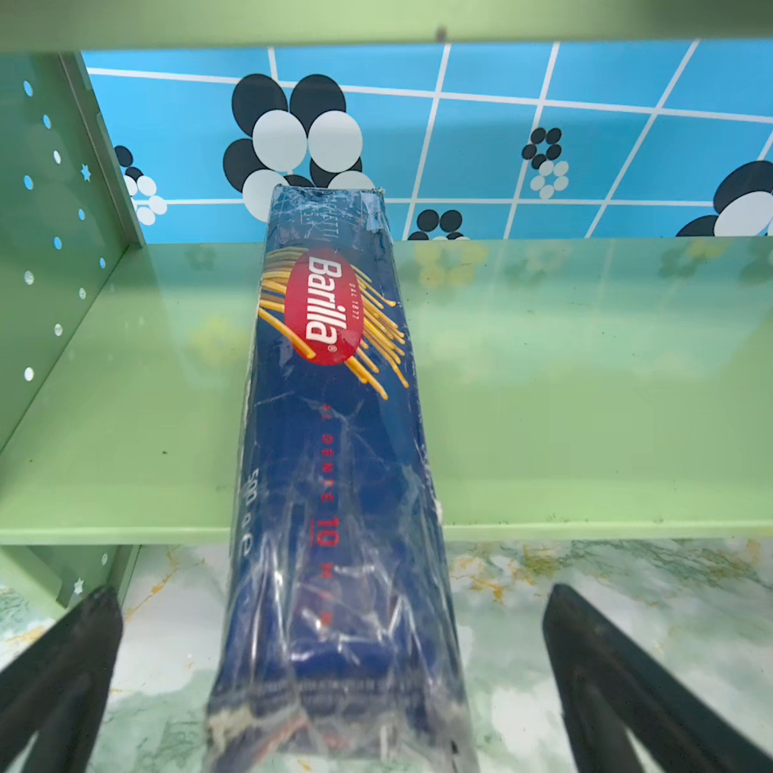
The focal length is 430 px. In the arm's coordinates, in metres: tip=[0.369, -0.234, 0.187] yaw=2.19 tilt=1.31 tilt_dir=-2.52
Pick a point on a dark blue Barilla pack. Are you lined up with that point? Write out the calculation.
Dark blue Barilla pack: pixel (339, 674)
Going straight down, the gripper lands at: (326, 618)
Offset right in the image ≈ 0.003 m
Offset up in the image ≈ -0.010 m
Image right, in the arm's axes = (cos(yaw), sin(yaw)) = (cos(2.19), sin(2.19)) = (-0.580, 0.814)
Image up, in the arm's axes = (-sin(yaw), cos(yaw)) = (-0.814, -0.580)
Move = offset right · image right + offset up · image up = 0.003 · (-0.580, 0.814) + (-0.010) · (-0.814, -0.580) = (0.006, 0.008) m
New position = tip + move = (0.369, -0.234) + (0.006, 0.008) = (0.375, -0.226) m
Distance to move = √(0.006² + 0.008²) = 0.010 m
Lined up (within 0.02 m)? 0.010 < 0.02, so yes
